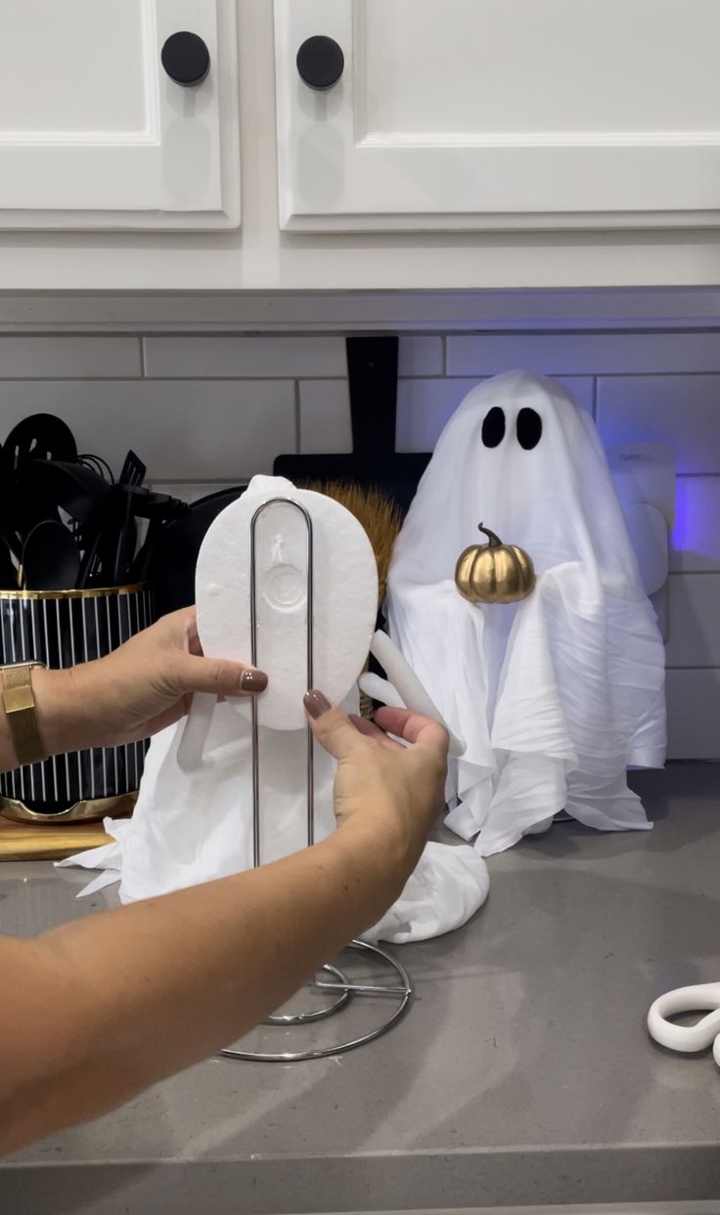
Input: I want to know how far the gold pumpkin near [494, 573] is from the camera. Tell me briefly.
Output: About 108.0cm.
Input: Distance of the small ghost figure near [544, 645] from the lens? Answer in a sentence.
Output: The depth is 108.1cm.
Input: How far away from the viewer does the metal holder rod near [361, 949] sit? Tell me briefly.
Output: 93.8cm, roughly.
Input: For the log: distance between the metal holder rod near [361, 949] and the small ghost figure near [544, 645]? Tell me briefly.
Output: Roughly 27.1cm.
Input: Tell which is farther away: the spot at pixel [330, 380] or the spot at pixel [423, 239]. Tell me briefly.
Output: the spot at pixel [330, 380]
Input: How far is the spot at pixel [526, 240] from where the picture was taken? Tell me briefly.
Output: Roughly 95.9cm from the viewpoint.
Input: Guess how far the spot at pixel [382, 218] is from the lens. Tell me briefly.
Output: Estimated at 93.8cm.
Input: what's the real distance the gold pumpkin near [494, 573] to the spot at pixel [423, 239]
Answer in a sentence.
Output: I get 25.3cm.
